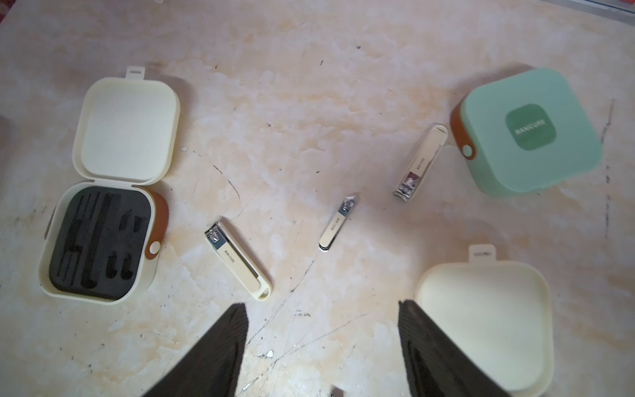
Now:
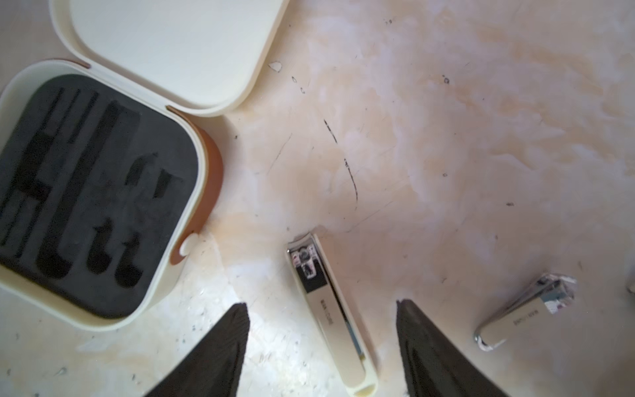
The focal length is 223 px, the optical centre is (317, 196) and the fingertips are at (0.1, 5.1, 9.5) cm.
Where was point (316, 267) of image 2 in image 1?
[218, 235]
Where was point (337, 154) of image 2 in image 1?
[224, 179]
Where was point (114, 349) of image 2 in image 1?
[128, 323]
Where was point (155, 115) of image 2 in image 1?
[127, 192]
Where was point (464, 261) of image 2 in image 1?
[302, 208]
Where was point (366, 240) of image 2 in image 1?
[249, 216]
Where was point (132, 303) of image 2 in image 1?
[131, 285]
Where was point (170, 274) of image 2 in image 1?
[148, 265]
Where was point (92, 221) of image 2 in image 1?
[106, 255]
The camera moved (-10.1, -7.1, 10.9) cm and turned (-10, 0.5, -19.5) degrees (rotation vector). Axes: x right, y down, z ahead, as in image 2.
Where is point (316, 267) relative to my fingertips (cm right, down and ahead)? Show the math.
In image 1: (218, 235)
Lens distortion: small
Without the rotation = (218, 235) rotated by (10, -0.5, 19.5) degrees = (215, 161)
Parallax in y = 161 - 267 = -106 px
Pixels from centre = 161 - 196 = -35 px
Depth = (focal length · move down - pixels from centre · move ahead) / parallax = (223 · (-7.1) - (-35) · 10.9) / (-106) = (-1583.3 - (-381.5)) / (-106) = -1201.8 / (-106) = 11.3 cm
Right of the camera ≈ -0.1 cm
Down from the camera ≈ 3.4 cm
Offset = (right, down, depth) - fingertips = (-0.1, 3.4, 11.3) - (0.1, 5.1, 9.5) = (-0.2, -1.7, 1.8) cm
Would the fingertips close on that exact spot? no
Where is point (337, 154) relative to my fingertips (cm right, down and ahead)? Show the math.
In image 1: (224, 179)
Lens distortion: small
Without the rotation = (224, 179) rotated by (10, -0.5, 19.5) degrees = (236, 107)
Parallax in x = 236 - 337 = -101 px
Pixels from centre = 236 - 317 = -81 px
Depth = (focal length · move right - pixels from centre · move ahead) / parallax = (223 · (-10.1) - (-81) · 10.9) / (-101) = (-2252.3 - (-882.9)) / (-101) = -1369.4 / (-101) = 13.6 cm
Right of the camera ≈ 1.2 cm
Down from the camera ≈ -2.4 cm
Offset = (right, down, depth) - fingertips = (1.2, -2.4, 13.6) - (0.1, 5.1, 9.5) = (1.1, -7.5, 4.1) cm
Would the fingertips close on that exact spot? no
